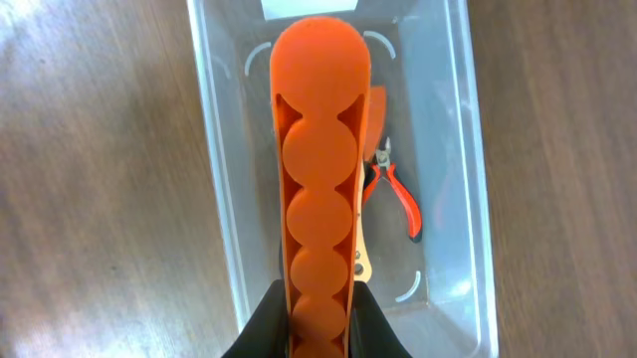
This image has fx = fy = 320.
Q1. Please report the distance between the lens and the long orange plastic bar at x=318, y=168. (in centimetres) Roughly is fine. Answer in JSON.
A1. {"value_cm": 6}

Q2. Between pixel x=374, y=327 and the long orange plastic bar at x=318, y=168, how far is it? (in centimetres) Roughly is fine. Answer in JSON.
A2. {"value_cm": 3}

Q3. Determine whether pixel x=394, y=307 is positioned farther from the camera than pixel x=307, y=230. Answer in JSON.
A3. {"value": true}

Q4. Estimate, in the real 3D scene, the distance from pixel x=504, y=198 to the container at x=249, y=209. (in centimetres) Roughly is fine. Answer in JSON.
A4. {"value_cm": 27}

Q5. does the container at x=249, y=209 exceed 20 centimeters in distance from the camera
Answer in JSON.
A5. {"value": true}

